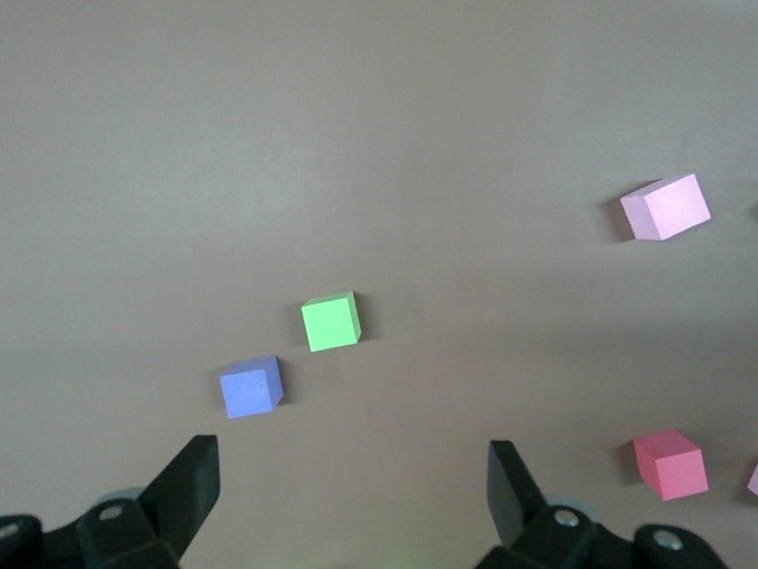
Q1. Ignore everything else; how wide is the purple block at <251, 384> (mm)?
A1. Approx. 74 mm.

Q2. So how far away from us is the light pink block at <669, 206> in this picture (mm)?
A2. Approx. 547 mm.

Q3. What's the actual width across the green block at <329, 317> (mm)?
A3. Approx. 66 mm.

